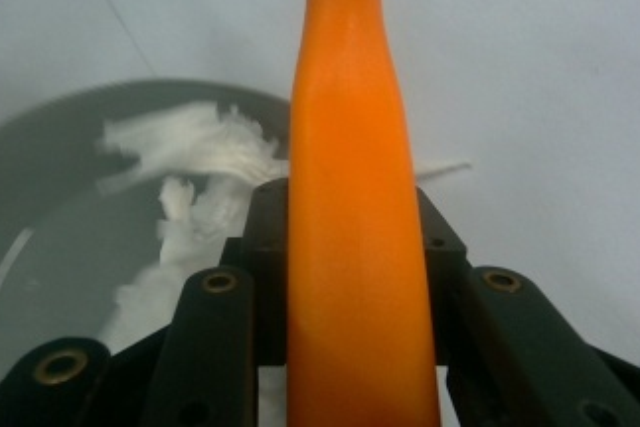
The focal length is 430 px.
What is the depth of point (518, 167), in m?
0.16
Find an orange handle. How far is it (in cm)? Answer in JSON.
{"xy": [362, 372], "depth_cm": 6.5}
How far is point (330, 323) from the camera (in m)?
0.07
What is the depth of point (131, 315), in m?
0.16
